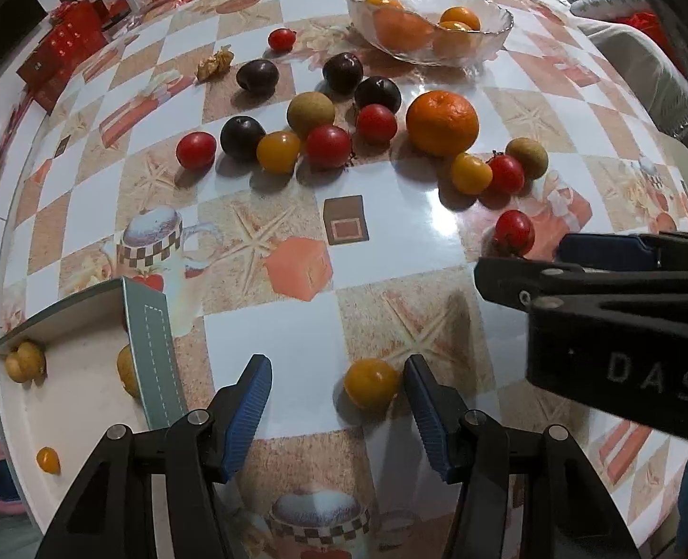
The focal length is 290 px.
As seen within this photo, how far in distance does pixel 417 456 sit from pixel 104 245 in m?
0.220

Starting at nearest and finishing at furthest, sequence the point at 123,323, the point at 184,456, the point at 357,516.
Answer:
the point at 184,456
the point at 357,516
the point at 123,323

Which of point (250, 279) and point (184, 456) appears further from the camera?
point (250, 279)

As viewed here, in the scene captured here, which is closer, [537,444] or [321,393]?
[537,444]

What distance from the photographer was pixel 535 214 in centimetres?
14.2

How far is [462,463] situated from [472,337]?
0.075m

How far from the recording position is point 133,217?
0.482ft

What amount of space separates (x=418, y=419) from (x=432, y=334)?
4.3cm

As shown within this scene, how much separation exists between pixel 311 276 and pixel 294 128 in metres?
0.082

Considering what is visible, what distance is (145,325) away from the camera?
11.0cm

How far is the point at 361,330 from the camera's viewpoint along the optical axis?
130 millimetres

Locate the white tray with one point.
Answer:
[74,416]

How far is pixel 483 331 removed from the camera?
0.420ft

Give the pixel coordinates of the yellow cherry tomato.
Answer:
[371, 383]

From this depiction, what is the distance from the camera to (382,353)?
127 millimetres

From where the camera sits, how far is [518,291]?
0.090m

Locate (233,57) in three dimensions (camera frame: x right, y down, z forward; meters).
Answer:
(-0.083, -0.172, 0.165)

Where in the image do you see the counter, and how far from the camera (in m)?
[297,355], 0.128 m

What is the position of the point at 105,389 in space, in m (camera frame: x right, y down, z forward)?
(-0.139, 0.063, 0.120)

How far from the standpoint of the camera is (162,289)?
0.447 feet
